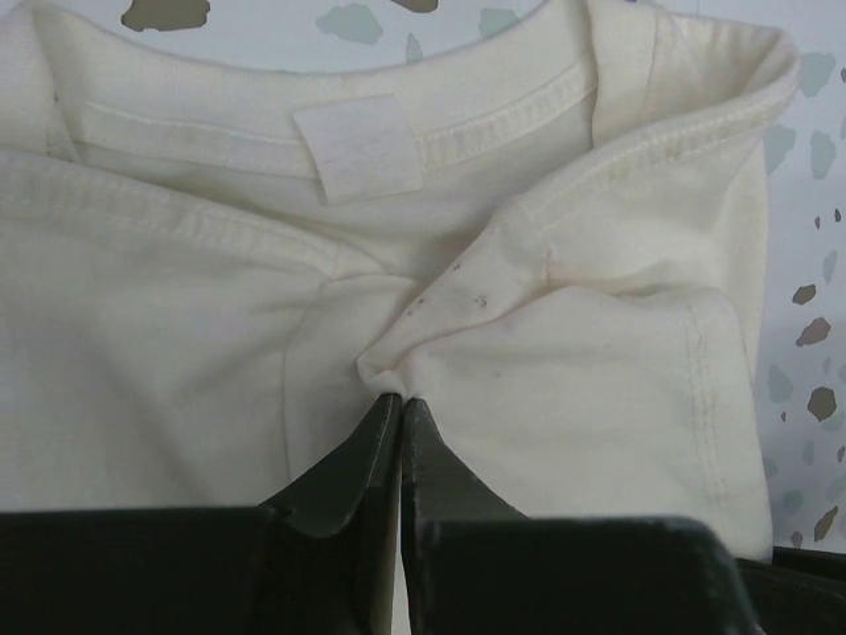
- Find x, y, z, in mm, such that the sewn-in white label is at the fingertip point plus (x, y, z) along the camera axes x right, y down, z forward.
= (-11, -74, -8)
